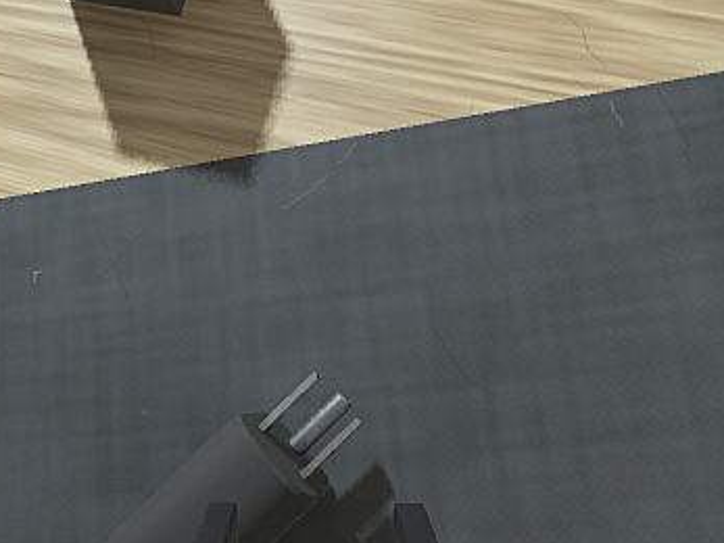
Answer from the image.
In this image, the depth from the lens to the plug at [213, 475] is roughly 4.4 in.
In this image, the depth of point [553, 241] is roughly 6.0 in.
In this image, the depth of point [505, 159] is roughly 6.2 in.
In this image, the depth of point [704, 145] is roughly 6.0 in.
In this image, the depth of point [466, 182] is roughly 6.2 in.
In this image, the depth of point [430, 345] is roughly 5.9 in.
